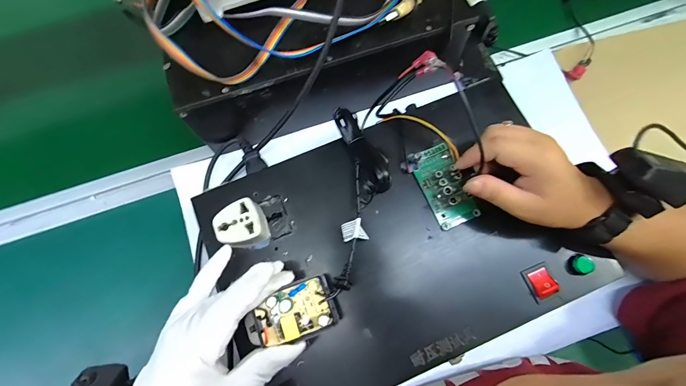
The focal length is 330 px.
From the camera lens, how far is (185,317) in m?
0.23

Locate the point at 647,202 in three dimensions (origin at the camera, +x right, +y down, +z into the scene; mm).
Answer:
(229, 7, 248)

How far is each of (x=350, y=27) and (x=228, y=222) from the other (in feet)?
0.67

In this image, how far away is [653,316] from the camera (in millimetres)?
293

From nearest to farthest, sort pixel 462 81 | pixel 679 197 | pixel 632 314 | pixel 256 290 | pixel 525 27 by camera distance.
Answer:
pixel 256 290 < pixel 679 197 < pixel 632 314 < pixel 462 81 < pixel 525 27

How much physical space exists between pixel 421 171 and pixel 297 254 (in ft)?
0.59

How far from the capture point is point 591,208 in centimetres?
26.1

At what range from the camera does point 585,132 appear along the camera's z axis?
39.8cm

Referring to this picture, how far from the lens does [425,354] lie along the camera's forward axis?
0.28 meters

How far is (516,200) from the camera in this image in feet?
0.86

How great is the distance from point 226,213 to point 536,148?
0.26 meters

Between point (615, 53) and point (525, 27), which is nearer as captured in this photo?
point (615, 53)

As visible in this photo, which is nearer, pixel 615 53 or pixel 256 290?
pixel 256 290

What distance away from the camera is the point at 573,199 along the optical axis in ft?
0.84

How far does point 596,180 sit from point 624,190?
33 millimetres

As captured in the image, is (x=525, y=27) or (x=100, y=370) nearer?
(x=100, y=370)

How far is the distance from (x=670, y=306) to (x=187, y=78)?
0.47 metres

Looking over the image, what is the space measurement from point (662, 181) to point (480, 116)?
0.537ft

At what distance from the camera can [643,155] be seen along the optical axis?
235 millimetres

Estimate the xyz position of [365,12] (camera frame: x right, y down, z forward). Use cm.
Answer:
(2.2, -18.2, 33.3)

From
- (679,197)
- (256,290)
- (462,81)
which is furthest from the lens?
(462,81)

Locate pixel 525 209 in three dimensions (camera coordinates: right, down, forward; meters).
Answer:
(0.146, 0.013, 0.263)

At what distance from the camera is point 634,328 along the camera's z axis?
1.007 ft
